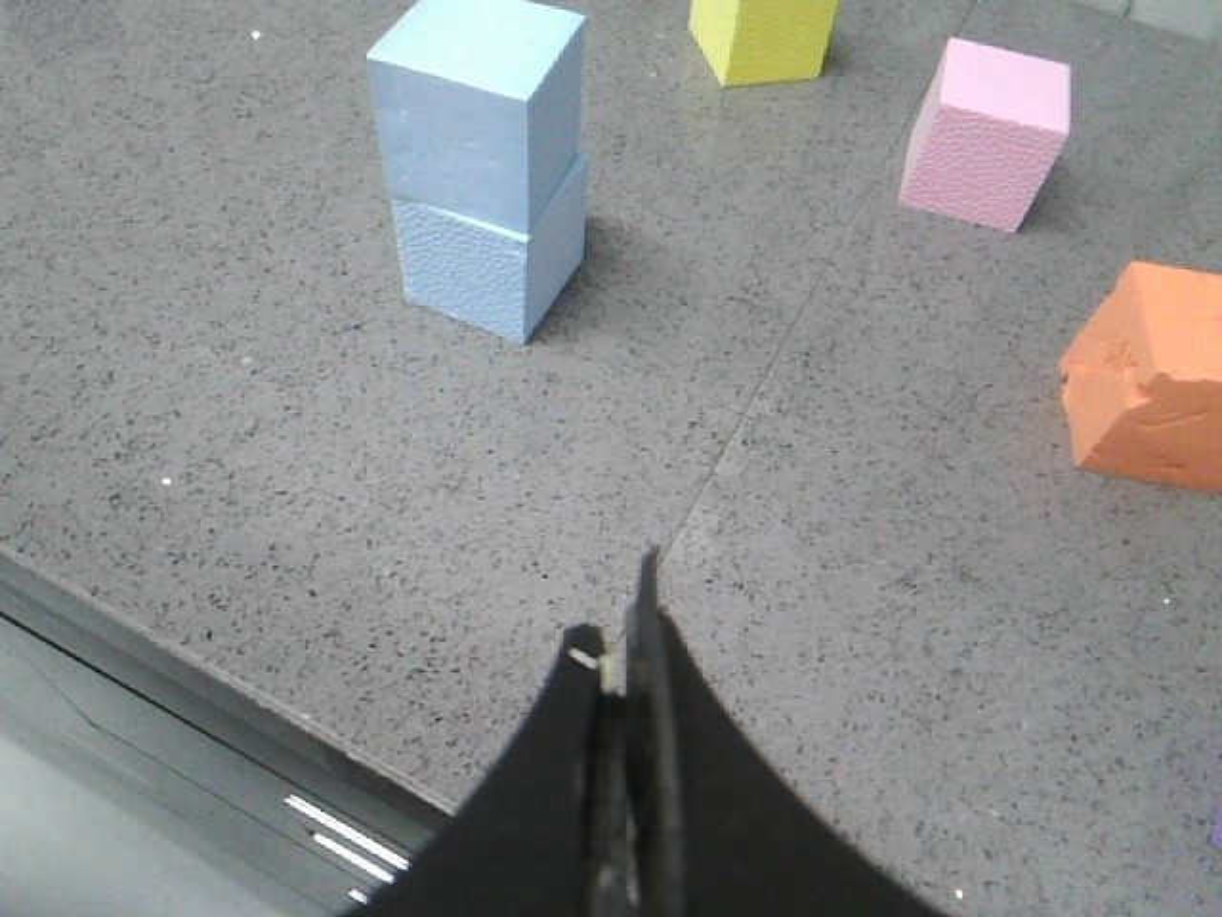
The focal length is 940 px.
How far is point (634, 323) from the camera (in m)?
0.420
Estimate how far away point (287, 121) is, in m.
0.488
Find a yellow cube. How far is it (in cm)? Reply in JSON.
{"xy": [753, 39], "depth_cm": 51.7}
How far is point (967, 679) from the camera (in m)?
0.328
